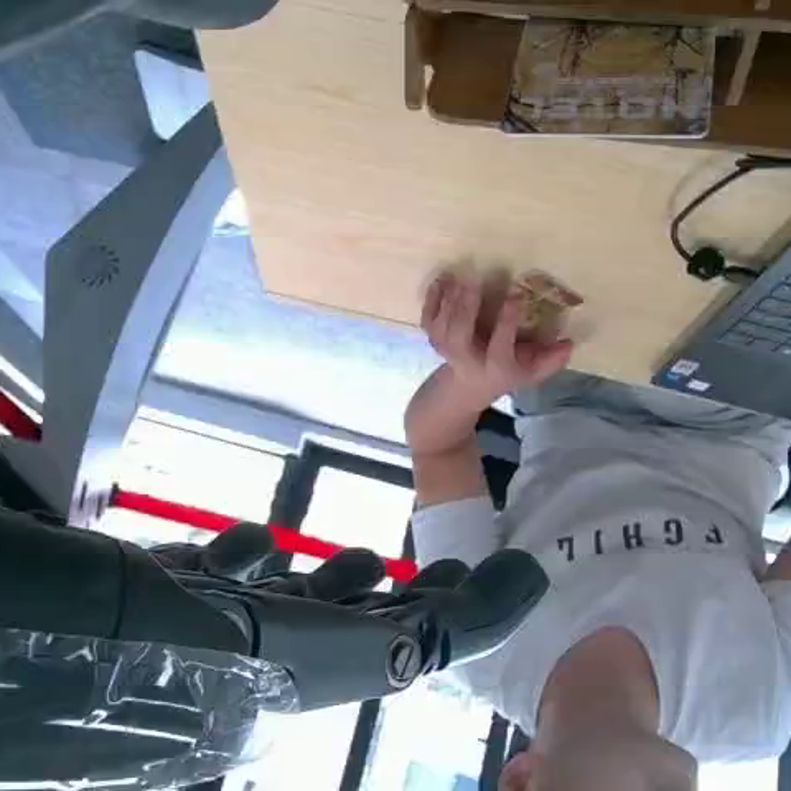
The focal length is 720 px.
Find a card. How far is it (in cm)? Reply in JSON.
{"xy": [613, 78], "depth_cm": 20.1}
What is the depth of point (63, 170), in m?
2.103
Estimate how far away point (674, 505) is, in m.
0.871
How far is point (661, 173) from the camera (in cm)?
42.4
